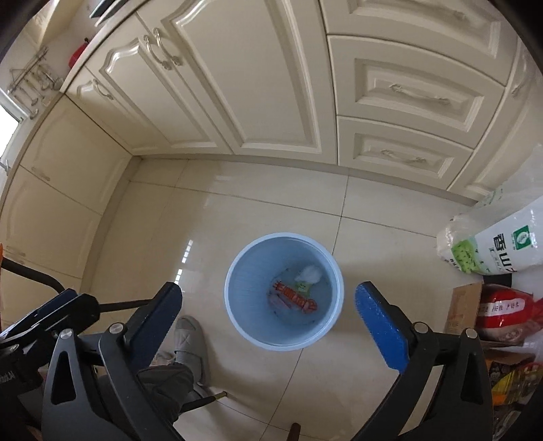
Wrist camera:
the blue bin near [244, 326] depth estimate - 39.9 centimetres
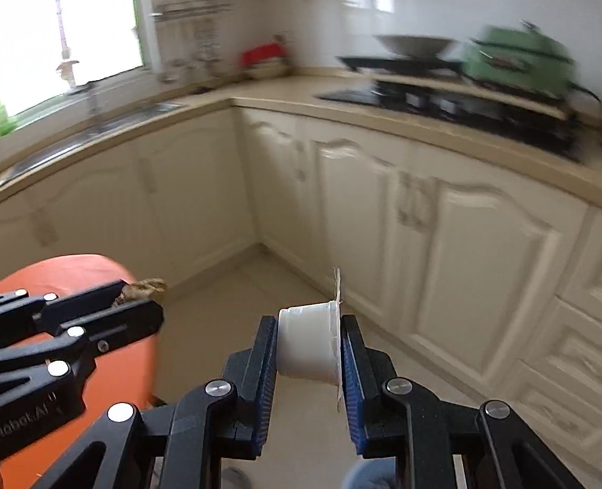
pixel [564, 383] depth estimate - 53.3 centimetres
